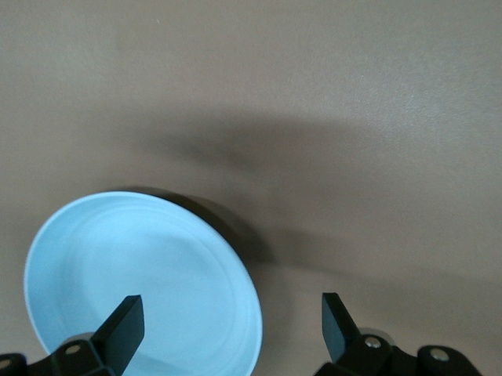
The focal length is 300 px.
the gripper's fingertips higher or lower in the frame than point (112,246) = lower
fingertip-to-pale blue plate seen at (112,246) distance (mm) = 142
